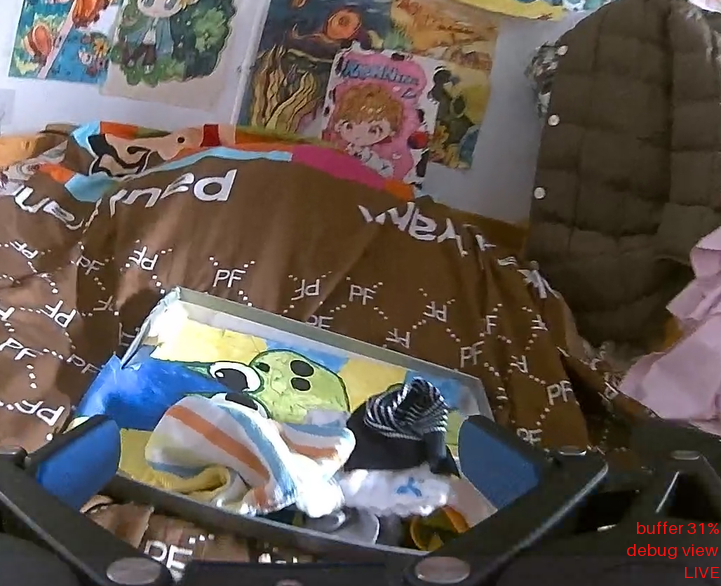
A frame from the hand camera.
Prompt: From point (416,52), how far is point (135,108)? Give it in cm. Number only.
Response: 62.0

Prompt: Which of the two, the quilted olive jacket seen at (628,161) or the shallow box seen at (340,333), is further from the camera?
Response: quilted olive jacket

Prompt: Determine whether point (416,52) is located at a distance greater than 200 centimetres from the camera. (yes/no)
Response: No.

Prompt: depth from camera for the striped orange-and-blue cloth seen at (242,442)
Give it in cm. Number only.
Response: 34.3

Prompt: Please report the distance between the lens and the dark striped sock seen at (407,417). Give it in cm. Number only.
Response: 40.1

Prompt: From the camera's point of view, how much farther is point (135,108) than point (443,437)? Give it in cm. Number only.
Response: 61.3

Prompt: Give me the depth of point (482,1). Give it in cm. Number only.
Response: 103.4

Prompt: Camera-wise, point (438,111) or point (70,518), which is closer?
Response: point (70,518)

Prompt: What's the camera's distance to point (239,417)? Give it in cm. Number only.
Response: 35.3

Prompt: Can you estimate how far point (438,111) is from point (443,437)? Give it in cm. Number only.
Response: 89.0

